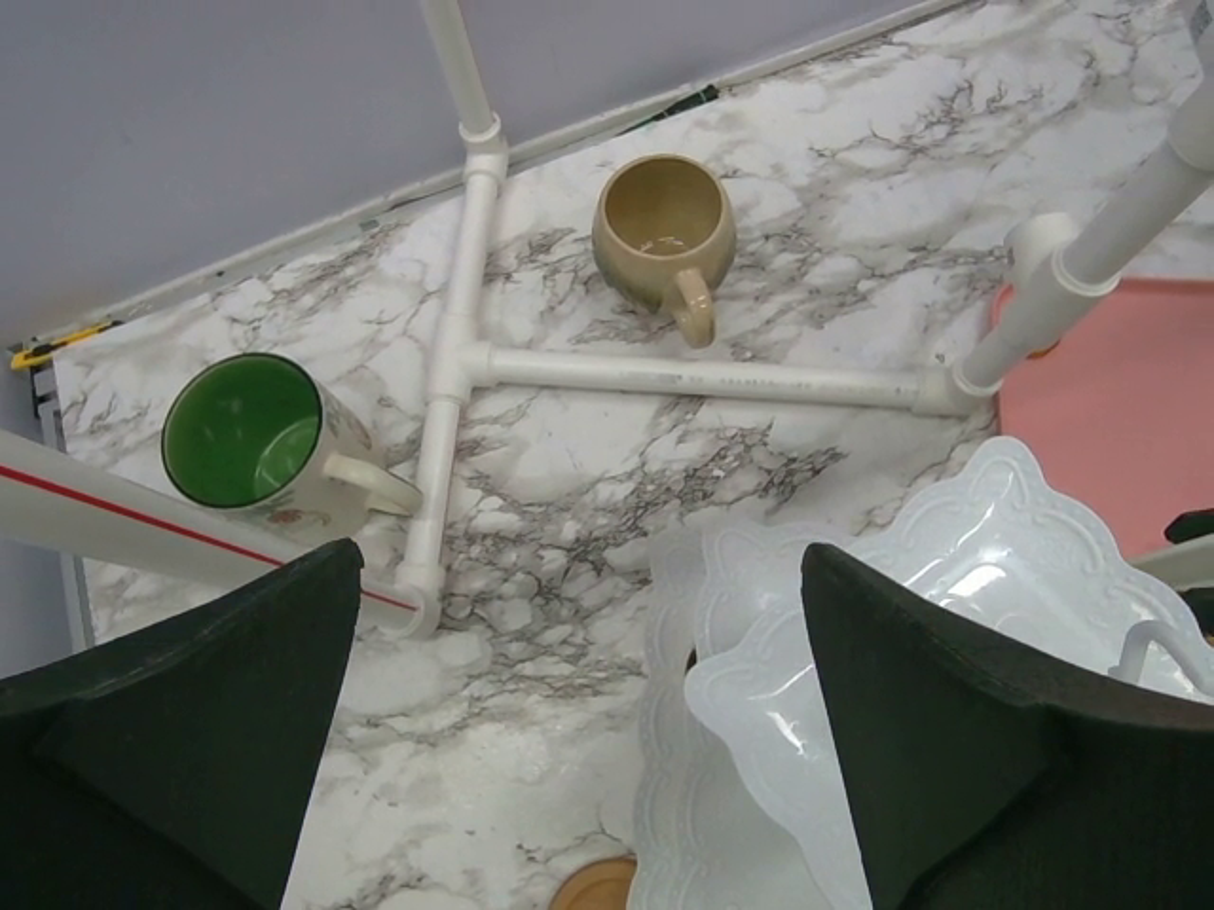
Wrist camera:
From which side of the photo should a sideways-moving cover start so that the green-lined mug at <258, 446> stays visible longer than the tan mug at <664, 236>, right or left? right
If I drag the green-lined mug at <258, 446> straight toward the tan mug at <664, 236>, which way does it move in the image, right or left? right
